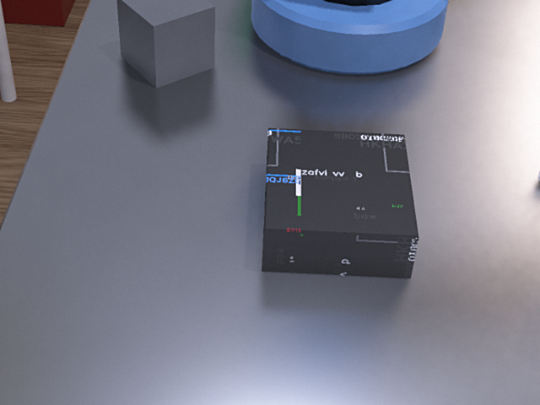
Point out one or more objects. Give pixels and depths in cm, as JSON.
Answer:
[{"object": "block", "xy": [167, 38], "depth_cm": 54.1}]

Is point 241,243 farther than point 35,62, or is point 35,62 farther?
point 35,62

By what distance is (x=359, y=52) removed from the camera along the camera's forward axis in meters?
0.563

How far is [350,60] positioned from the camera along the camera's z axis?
1.860ft

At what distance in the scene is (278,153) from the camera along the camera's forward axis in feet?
1.535

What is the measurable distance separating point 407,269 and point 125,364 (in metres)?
0.140

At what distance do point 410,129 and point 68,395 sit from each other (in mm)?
256

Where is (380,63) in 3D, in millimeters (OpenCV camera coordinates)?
(69, -86, 571)

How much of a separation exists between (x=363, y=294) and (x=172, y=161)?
5.37 inches

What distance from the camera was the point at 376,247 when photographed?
0.431m

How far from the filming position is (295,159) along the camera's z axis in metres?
0.465

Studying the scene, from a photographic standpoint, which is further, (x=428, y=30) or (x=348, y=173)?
(x=428, y=30)

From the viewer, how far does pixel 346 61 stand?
1.861 ft

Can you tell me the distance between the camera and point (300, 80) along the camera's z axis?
0.570 m

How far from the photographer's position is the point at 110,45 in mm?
591

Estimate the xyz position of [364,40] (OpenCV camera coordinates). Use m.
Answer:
(0.057, -0.098, 0.557)

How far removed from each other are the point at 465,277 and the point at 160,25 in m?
0.226

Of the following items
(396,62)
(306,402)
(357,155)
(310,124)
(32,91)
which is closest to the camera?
(306,402)
